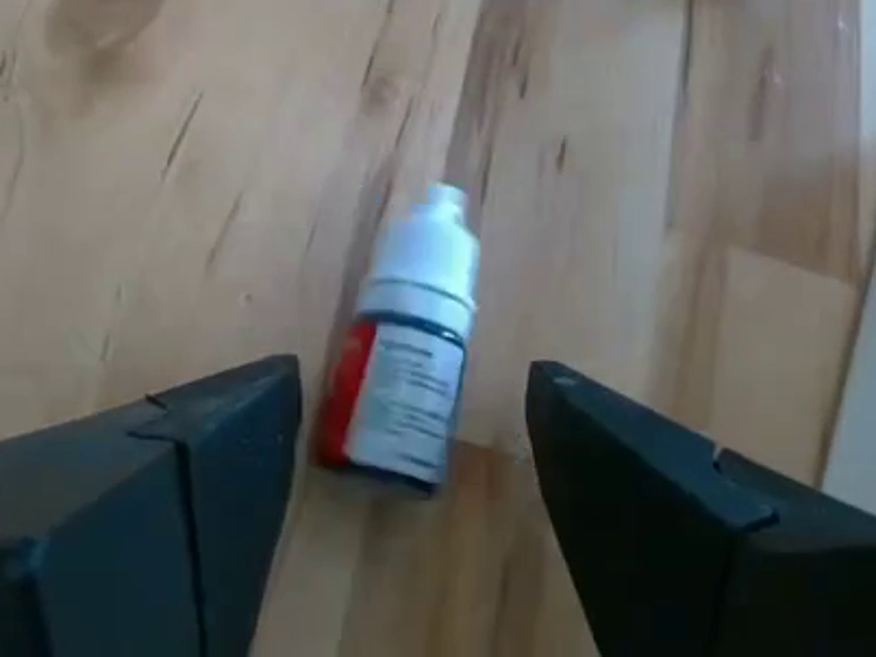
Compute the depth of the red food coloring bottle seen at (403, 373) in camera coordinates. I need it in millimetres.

96 mm

